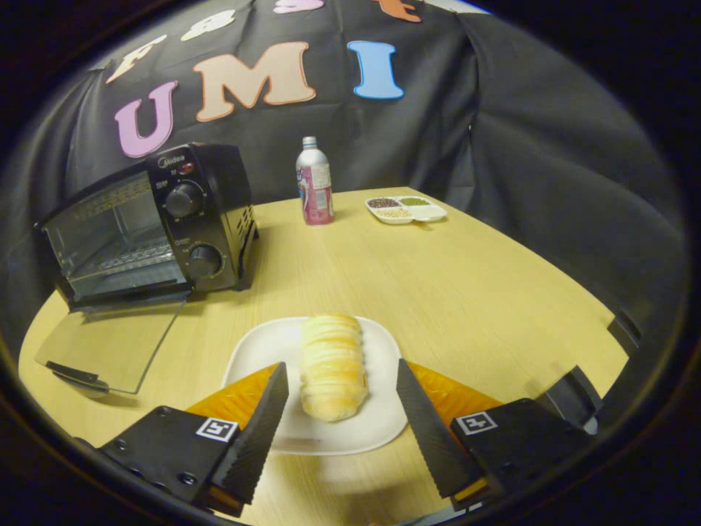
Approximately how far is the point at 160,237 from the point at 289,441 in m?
0.46

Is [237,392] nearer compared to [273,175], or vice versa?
[237,392]

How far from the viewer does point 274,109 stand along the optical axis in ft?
1.68

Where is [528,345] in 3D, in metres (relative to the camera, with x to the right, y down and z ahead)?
(0.187, 0.096, 0.183)

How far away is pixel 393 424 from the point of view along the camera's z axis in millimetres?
126

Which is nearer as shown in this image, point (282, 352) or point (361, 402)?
point (361, 402)

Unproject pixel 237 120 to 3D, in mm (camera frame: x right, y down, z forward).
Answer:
(-312, -470, 503)

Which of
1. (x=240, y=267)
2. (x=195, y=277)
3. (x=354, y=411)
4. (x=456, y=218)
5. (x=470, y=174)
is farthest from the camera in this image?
(x=470, y=174)

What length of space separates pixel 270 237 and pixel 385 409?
1.235 feet

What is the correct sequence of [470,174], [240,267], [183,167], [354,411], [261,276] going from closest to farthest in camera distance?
[354,411] < [183,167] < [240,267] < [261,276] < [470,174]

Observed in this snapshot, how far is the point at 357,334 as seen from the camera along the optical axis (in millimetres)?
193

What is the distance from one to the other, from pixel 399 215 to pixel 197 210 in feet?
1.18

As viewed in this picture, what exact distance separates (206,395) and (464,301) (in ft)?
0.95

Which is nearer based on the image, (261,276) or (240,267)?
(240,267)

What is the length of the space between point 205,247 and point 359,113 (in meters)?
0.62

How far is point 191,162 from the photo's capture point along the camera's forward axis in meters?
0.17

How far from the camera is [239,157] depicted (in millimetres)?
330

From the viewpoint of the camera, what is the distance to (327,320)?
19.1 centimetres

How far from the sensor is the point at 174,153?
15.8 centimetres

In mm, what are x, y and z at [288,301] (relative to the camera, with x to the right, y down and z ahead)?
(-72, 50, 265)

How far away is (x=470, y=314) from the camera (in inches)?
9.23

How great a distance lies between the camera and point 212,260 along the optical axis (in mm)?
227

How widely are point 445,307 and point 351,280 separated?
0.12 meters
